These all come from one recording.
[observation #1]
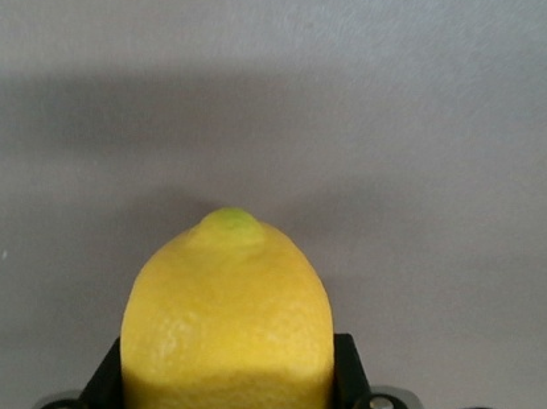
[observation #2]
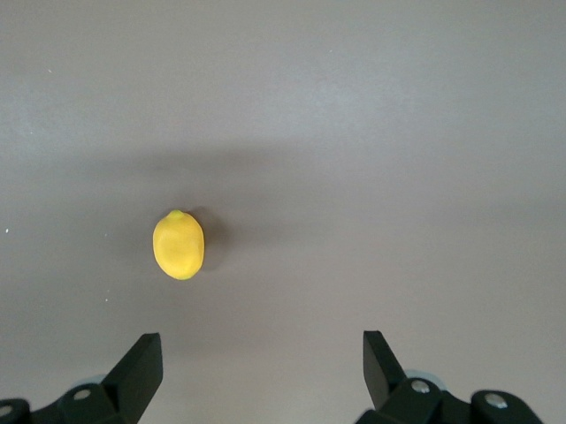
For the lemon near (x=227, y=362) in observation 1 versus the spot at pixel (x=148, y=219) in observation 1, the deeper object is the spot at pixel (x=148, y=219) in observation 1.
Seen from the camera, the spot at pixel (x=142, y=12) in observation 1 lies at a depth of 177 millimeters.
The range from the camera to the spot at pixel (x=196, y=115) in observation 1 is 187 millimeters.
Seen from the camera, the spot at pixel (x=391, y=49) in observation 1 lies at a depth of 181 millimeters.
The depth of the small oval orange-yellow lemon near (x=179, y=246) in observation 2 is 418 millimeters.
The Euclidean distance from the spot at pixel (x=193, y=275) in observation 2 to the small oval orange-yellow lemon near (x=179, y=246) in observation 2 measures 83 millimeters.
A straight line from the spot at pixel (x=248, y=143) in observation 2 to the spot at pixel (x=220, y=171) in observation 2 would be 52 millimeters long.
